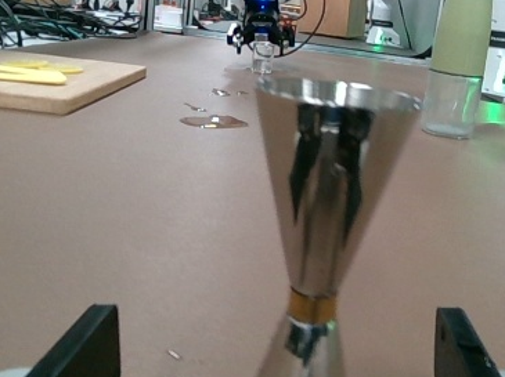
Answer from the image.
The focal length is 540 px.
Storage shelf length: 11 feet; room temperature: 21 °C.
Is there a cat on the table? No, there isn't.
Which direction along the image's vertical axis must the gripper shift to point at the jigger seen at [320, 247]? up
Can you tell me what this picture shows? A shiny metal double-ended measuring cup stands on a brownish table between two dark gripper fingers, with a small spill, a cutting board holding yellow items, and robotic equipment behind it.
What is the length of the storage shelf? The storage shelf is 11 feet long.
Relative to my gripper, is the jigger seen at [320, 247] on the left or the right? right
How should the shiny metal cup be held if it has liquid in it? Upright, gripped around its narrow middle.
